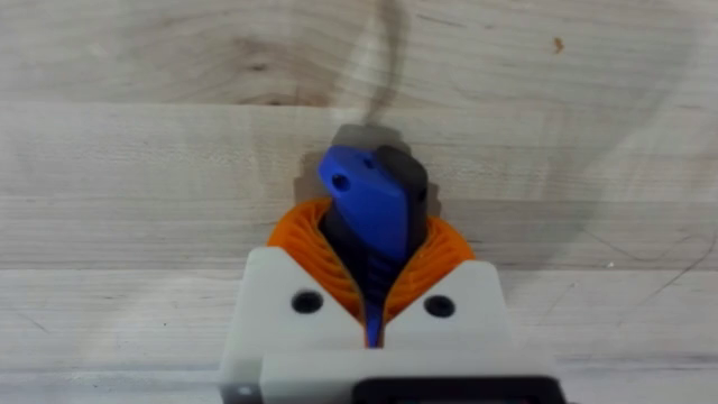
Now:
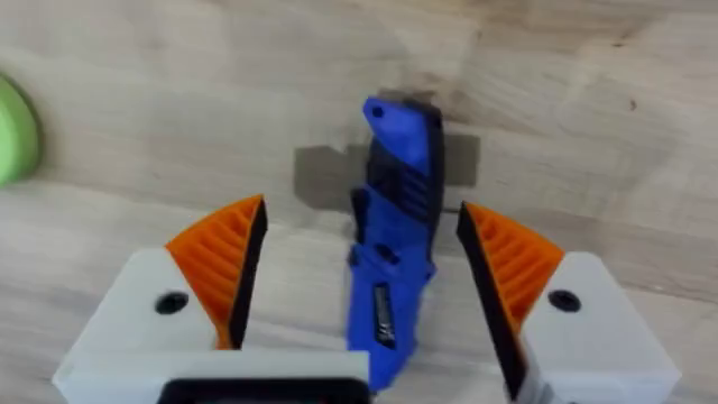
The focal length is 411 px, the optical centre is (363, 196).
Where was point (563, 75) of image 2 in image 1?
[450, 16]
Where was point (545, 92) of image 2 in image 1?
[429, 45]
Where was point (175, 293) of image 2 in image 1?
on the gripper
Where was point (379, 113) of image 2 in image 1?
moved
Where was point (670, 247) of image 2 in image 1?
[620, 218]
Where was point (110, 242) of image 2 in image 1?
out of view
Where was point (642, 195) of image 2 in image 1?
[580, 164]
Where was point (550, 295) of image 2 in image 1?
on the gripper
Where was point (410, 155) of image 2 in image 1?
moved
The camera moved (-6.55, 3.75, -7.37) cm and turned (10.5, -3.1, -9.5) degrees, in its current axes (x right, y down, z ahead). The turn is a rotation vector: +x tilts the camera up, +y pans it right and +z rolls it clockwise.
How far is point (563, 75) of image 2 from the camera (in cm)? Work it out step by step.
Same point in image 1: (450, 16)
Lens distortion: small
Without the rotation = (450, 16) rotated by (-10.5, 3.1, 9.5) degrees = (489, 115)
Parallax in x = 489 - 563 = -74 px
Pixels from centre = 489 - 363 = 126 px
Depth = (focal length × move right - pixels from centre × move ahead) / parallax = (411 × (-6.55) - 126 × (-7.37)) / (-74) = (-2692.05 - (-928.62)) / (-74) = -1763.43 / (-74) = 23.8 cm
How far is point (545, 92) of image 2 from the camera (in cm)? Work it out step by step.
Same point in image 1: (429, 45)
Lens distortion: small
Without the rotation = (429, 45) rotated by (-10.5, 3.1, 9.5) degrees = (466, 138)
Parallax in x = 466 - 545 = -79 px
Pixels from centre = 466 - 363 = 103 px
Depth = (focal length × move right - pixels from centre × move ahead) / parallax = (411 × (-6.55) - 103 × (-7.37)) / (-79) = (-2692.05 - (-759.11)) / (-79) = -1932.94 / (-79) = 24.5 cm
